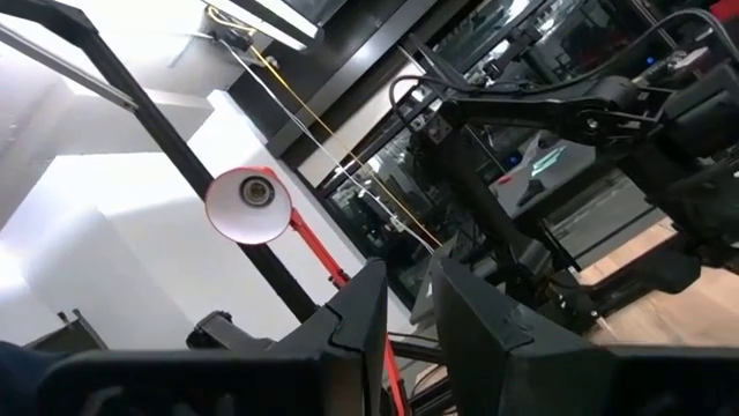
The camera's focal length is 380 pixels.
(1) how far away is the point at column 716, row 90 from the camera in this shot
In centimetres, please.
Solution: Around 35.2 cm.
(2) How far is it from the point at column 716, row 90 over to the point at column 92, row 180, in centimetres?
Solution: Around 361.2 cm.
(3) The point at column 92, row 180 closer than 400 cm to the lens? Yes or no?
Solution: Yes.
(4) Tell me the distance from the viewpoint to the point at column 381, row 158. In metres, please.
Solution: Around 3.523 m.
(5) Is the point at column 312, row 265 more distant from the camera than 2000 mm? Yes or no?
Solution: Yes.
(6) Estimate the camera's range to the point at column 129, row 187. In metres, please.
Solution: Around 3.094 m.
